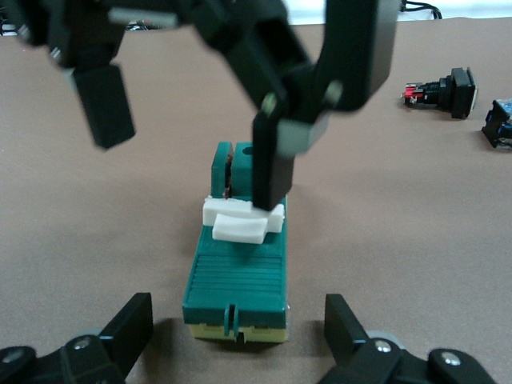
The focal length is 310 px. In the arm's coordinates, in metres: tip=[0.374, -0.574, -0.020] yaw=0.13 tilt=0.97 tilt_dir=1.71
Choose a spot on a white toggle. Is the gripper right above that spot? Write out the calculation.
White toggle: pixel (242, 222)
Going straight down, the gripper lands at: (239, 312)
Error right in the image ≈ 0.006 m
Error up in the image ≈ 0.013 m
Image right, in the arm's axes = (cos(yaw), sin(yaw)) = (cos(0.13), sin(0.13)) = (0.992, 0.130)
Image up, in the arm's axes = (-sin(yaw), cos(yaw)) = (-0.130, 0.992)
Move = error right · image right + error up · image up = 0.006 · (0.992, 0.130) + 0.013 · (-0.130, 0.992) = (0.004, 0.014) m
New position = tip + move = (0.374, -0.574) + (0.004, 0.014) = (0.378, -0.560) m
Length of the move = √(0.004² + 0.014²) = 0.015 m
Lined up (within 0.02 m)? 0.015 < 0.02, so yes
